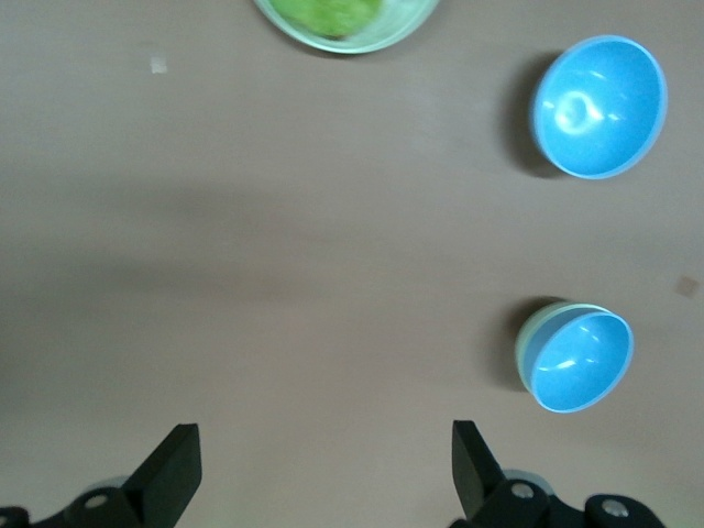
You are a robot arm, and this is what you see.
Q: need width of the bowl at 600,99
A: 13.7 centimetres.
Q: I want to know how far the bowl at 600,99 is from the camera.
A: 46.4 centimetres.
